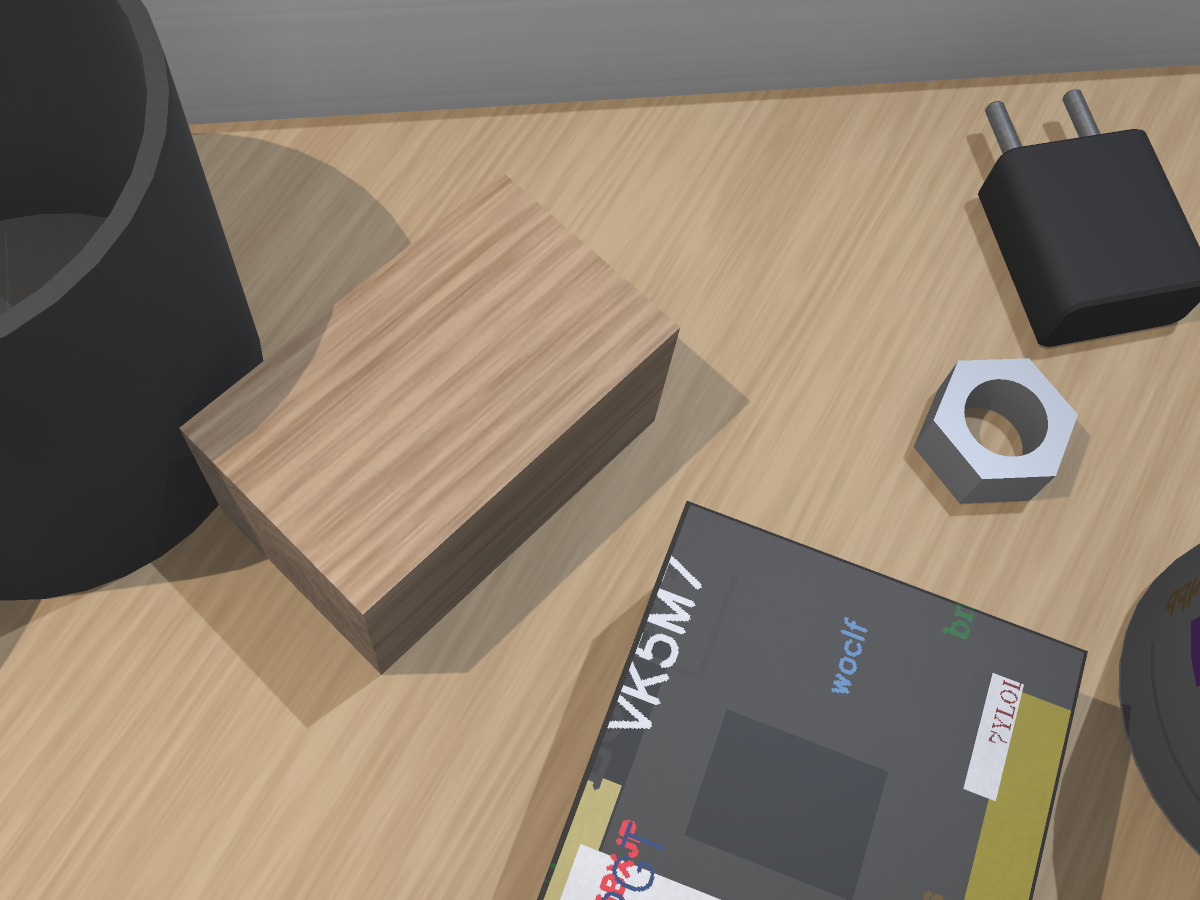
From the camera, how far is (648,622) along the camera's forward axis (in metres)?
0.205

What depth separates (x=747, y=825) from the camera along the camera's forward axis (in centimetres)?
19.4

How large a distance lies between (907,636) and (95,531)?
0.137m

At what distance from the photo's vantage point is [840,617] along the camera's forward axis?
0.207 meters

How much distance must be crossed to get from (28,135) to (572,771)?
0.157 m

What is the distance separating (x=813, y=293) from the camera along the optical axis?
28.6 cm

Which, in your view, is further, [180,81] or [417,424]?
[180,81]

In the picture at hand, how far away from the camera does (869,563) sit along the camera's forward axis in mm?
262

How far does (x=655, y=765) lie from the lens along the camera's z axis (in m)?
0.196

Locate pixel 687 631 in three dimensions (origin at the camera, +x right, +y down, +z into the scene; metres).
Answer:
(0.013, 0.028, 0.205)

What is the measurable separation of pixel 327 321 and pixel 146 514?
0.047 meters

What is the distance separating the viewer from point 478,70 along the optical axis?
0.287 m

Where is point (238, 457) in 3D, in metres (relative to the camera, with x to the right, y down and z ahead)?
(-0.059, 0.001, 0.218)

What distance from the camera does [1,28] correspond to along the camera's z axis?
0.732 ft

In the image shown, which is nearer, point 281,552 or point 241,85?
point 281,552

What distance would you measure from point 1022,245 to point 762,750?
137 mm

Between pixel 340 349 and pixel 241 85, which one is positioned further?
pixel 241 85

